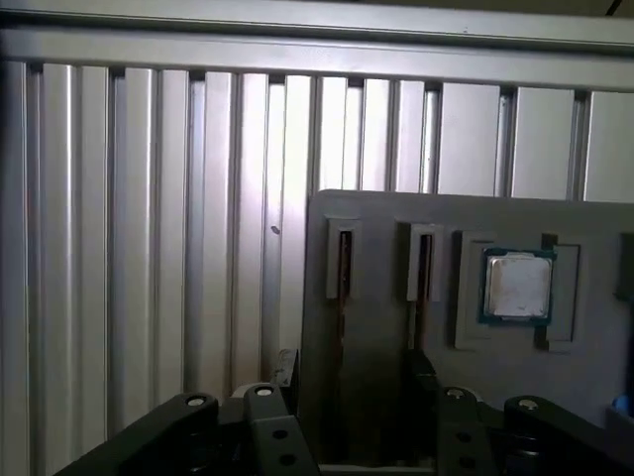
**Question:** In this image, is the processor chip seen at (515, 286) over 10 cm away from the camera?
**Answer:** yes

**Question:** What's the distance from my viewpoint to the grey parts tray seen at (386, 223)? Round it.
**Answer:** 19 cm

**Question:** Estimate the distance that separates the processor chip seen at (515, 286) and the grey parts tray seen at (386, 223). Round it.
**Answer:** 7 cm

**Question:** What depth would a depth sensor at the camera report for the ram seen at (342, 298)? Round it.
**Answer:** 19 cm

**Question:** camera to the point at (437, 459) distance pls
Round it.
**Answer:** 8 cm

